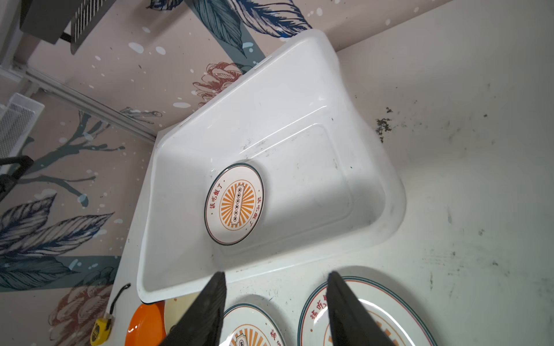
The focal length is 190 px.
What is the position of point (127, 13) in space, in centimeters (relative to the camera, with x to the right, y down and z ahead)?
(-33.3, -33.1, 43.7)

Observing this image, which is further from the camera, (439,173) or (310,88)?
(310,88)

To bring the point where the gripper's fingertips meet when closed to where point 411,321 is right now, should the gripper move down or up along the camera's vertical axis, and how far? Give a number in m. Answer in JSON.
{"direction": "down", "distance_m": 0.132}

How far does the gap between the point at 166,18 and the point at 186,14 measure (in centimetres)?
4.9

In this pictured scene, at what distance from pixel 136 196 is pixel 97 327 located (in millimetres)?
400

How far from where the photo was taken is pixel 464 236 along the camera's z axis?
0.820 ft

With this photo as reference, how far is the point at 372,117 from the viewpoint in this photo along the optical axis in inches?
14.29

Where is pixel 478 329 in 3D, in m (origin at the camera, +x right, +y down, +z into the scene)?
(0.230, 0.170, 0.221)

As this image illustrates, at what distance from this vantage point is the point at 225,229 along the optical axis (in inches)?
16.96

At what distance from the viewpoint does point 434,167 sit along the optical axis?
0.29 m

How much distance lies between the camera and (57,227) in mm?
594

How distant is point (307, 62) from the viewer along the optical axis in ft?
1.10

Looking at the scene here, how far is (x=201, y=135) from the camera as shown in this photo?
446 mm

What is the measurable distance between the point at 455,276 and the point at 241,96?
0.41m

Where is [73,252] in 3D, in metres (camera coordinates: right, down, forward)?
(-0.642, 0.243, 0.615)

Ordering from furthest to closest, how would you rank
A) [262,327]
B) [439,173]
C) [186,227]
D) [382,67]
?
[186,227] → [382,67] → [262,327] → [439,173]

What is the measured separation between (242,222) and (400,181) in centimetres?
31.7

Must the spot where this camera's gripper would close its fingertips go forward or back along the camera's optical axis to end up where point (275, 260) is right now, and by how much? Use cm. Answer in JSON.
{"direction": "forward", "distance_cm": 12.1}

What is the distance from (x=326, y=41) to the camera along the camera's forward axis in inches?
11.20

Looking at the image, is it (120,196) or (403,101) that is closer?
(403,101)

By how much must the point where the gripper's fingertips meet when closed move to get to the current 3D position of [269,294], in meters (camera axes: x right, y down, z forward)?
(-0.011, 0.162, 0.262)

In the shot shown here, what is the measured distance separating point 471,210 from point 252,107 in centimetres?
38.1

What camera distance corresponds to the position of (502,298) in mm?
219

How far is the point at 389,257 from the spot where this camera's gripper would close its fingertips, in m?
0.26

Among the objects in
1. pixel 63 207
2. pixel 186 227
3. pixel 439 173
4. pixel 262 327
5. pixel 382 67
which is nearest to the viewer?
pixel 439 173

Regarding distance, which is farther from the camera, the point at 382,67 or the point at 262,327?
the point at 382,67

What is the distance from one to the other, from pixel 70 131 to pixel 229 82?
0.56 m
